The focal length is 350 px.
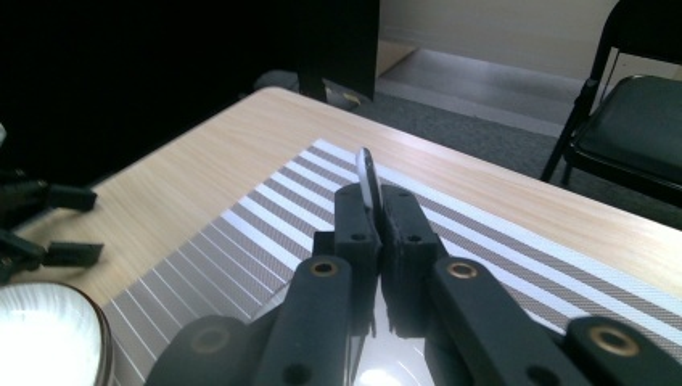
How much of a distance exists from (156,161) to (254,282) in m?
0.235

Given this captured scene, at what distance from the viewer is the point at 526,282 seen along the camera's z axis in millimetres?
264

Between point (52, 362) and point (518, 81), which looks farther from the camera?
point (518, 81)

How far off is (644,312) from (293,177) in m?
0.311

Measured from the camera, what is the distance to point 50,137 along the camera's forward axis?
1019 mm

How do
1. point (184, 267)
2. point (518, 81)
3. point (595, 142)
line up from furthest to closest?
point (518, 81) → point (595, 142) → point (184, 267)

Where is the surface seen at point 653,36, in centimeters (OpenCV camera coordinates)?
(50.5, -25.0, 55.9)

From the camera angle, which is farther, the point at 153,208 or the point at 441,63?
the point at 441,63

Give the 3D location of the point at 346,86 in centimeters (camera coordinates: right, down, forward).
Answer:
(2.8, -44.5, 147.1)

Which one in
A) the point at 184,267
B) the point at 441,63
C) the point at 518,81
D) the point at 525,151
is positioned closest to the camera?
the point at 184,267

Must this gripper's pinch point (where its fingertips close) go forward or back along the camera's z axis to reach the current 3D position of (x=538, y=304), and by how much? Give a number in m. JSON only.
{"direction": "forward", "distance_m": 0.139}

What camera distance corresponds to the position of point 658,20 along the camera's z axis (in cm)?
53.8

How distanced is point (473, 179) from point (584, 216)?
98mm

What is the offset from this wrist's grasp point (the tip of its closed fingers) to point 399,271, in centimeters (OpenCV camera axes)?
(0.5, 1.1, -3.4)

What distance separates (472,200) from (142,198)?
345 mm

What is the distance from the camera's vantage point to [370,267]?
80mm

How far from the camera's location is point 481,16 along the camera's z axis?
4.230 ft

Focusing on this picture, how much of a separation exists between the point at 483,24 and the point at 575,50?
325 millimetres

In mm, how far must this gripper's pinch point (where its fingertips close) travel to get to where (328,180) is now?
257

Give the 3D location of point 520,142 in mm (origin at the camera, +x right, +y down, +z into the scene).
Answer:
(713, -196, 1376)

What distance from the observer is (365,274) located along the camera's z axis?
80 mm

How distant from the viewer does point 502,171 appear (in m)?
0.352

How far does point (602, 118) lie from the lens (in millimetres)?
755

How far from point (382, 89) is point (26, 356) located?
67.79 inches

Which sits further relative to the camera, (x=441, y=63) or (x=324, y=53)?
(x=441, y=63)

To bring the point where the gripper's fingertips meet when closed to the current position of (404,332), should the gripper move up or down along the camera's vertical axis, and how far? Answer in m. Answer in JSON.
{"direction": "down", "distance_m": 0.026}

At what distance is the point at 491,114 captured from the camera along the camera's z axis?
1.530m
